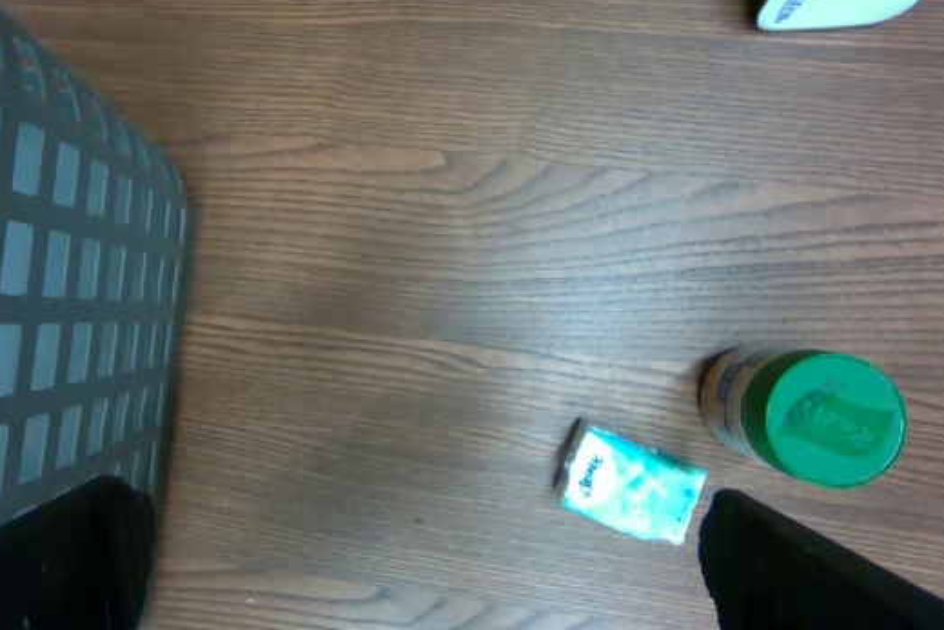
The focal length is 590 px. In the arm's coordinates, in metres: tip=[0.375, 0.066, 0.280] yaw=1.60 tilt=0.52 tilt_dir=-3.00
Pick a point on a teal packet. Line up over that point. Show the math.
Teal packet: at (627, 485)
Spot straight below the gripper: (449, 383)
Offset right in the image: about 0.103 m
Offset up in the image: about -0.056 m
Image right, in the arm's axes = (cos(yaw), sin(yaw)) = (cos(1.60), sin(1.60)) = (-0.029, 1.000)
Image up, in the arm's axes = (-sin(yaw), cos(yaw)) = (-1.000, -0.029)
Move = offset right * image right + offset up * image up = 0.103 * (-0.029, 1.000) + (-0.056) * (-1.000, -0.029) = (0.053, 0.105) m
New position = tip + move = (0.375, 0.066) + (0.053, 0.105) = (0.428, 0.171) m
Length of the move = sqrt(0.053^2 + 0.105^2) = 0.118 m
Already lined up (within 0.02 m)? 0.118 >= 0.02, so no
